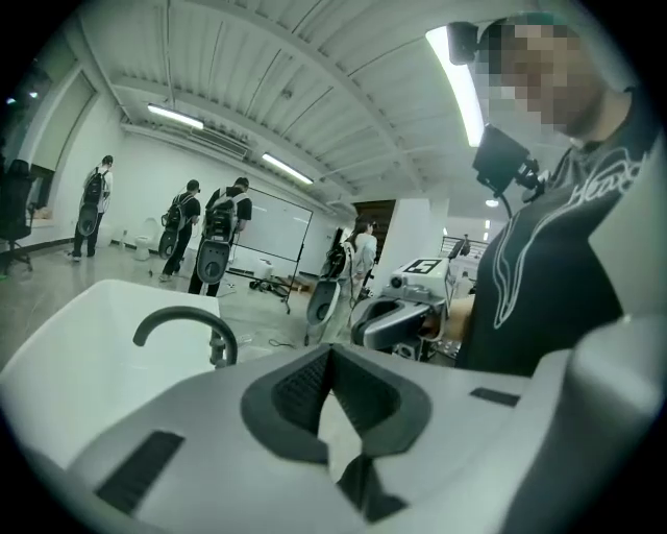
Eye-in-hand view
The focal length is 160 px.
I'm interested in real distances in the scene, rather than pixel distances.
[request] The spot at pixel (372,209) from the spot at pixel (286,149), distance?
[reply] approx 2.2 m
[request] Please compare the spot at pixel (425,217) and the spot at pixel (443,297) and say which is nearer to the camera.
[reply] It looks like the spot at pixel (443,297) is nearer.
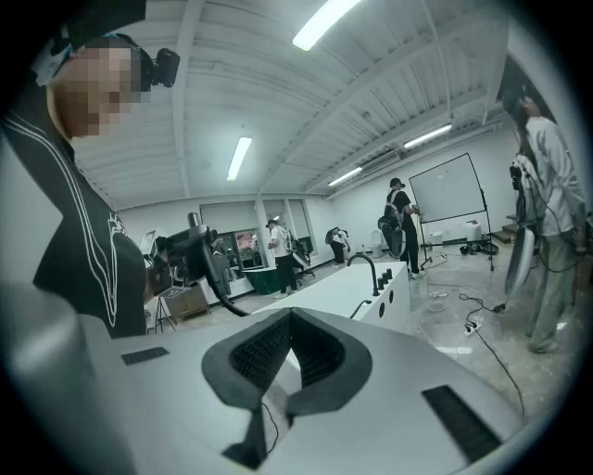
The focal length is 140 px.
[request] The spot at pixel (258,204) from the spot at pixel (201,245), distance?
[reply] approx 3.9 m
[request] Please compare the spot at pixel (366,176) and the spot at pixel (201,245) and say which is nearer to the camera.
[reply] It looks like the spot at pixel (201,245) is nearer.
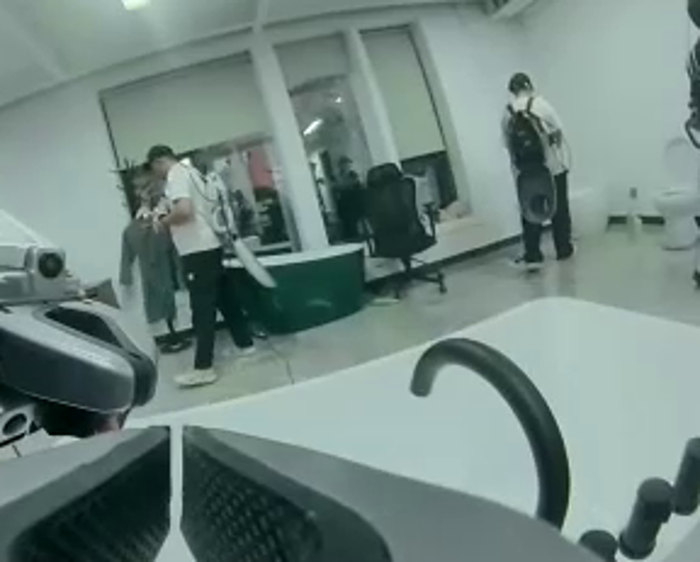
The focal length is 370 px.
[request] The spot at pixel (402,74) from the spot at pixel (71,69), distance?
[reply] approx 3.3 m
[request] Please compare the spot at pixel (71,69) and the spot at pixel (402,74) and say which is nearer to the camera.
[reply] It looks like the spot at pixel (71,69) is nearer.
